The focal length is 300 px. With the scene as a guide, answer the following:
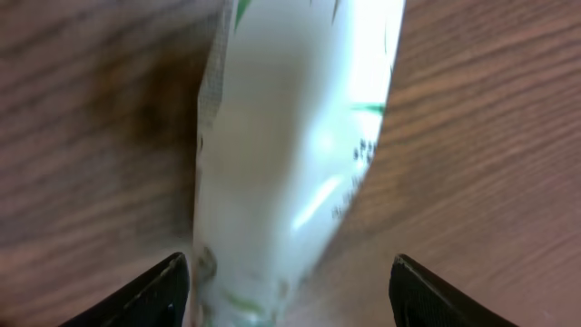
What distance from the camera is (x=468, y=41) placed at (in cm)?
14.5

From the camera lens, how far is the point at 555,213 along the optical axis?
0.214 meters

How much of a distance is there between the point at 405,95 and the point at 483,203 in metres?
0.100

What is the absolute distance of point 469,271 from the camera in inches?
8.26

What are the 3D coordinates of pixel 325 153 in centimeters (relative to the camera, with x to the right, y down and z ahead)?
(1.1, -0.2, 8.6)

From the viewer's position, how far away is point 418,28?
13.5 centimetres

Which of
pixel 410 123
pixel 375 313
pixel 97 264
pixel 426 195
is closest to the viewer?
pixel 97 264

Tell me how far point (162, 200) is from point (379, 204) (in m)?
0.112

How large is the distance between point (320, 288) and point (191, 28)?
5.98 inches

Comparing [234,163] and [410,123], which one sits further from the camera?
[410,123]

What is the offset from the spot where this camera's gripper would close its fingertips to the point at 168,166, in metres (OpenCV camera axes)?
(-0.051, -0.033, 0.031)

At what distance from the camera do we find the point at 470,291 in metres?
0.218

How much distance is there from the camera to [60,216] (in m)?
0.120

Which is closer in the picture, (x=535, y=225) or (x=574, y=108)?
(x=574, y=108)

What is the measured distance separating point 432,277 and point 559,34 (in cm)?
17.1

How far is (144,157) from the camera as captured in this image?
122 mm

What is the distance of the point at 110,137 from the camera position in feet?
0.378

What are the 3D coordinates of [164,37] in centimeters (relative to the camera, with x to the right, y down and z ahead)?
(-4.6, -4.6, 10.9)

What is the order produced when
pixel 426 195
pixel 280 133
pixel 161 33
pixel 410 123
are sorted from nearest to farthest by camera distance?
pixel 280 133
pixel 161 33
pixel 410 123
pixel 426 195

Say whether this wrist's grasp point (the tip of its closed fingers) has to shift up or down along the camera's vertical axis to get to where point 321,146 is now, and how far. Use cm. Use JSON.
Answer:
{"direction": "up", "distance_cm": 3.9}

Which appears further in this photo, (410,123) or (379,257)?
(379,257)

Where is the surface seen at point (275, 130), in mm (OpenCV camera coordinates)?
(-3, -9, 83)

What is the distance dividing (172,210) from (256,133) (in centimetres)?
7.1

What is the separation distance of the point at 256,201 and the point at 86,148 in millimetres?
76

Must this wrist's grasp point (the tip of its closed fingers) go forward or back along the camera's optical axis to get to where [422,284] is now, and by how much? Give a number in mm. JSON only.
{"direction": "back", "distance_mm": 23}

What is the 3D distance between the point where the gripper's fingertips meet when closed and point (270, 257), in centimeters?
0.8

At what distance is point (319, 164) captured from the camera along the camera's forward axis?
86 millimetres
